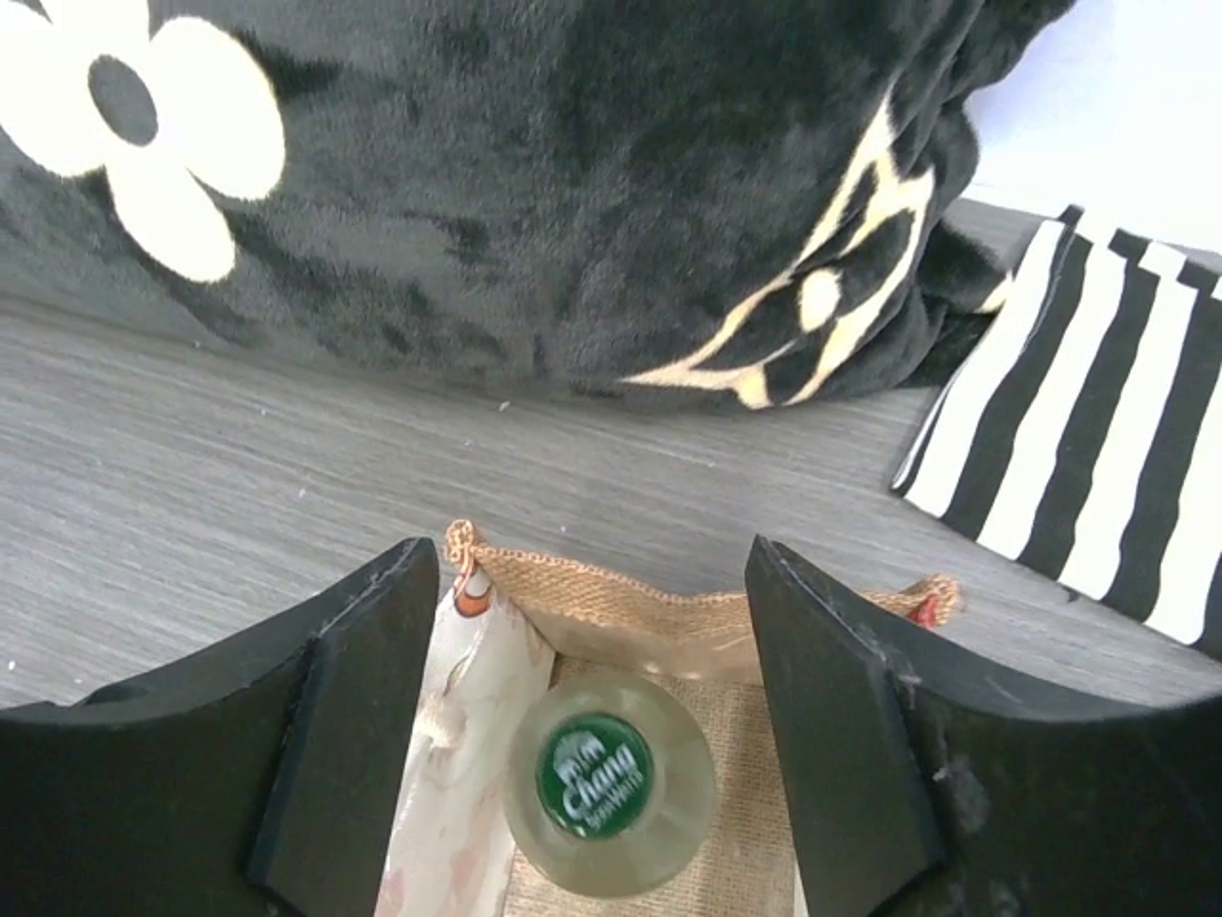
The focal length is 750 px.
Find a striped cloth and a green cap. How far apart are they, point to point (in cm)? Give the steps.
Striped cloth: at (1066, 449), depth: about 35.5 cm
Green cap: at (596, 763), depth: about 16.5 cm
Offset in the image plane: about 23.5 cm
Depth offset = 35.5 - 16.5 = 19.0 cm
Distance = sqrt(offset in the image plane^2 + depth offset^2) = sqrt(23.5^2 + 19.0^2) = 30.2 cm
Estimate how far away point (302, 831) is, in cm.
8.7
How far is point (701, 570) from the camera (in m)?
0.353
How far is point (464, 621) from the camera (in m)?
0.208
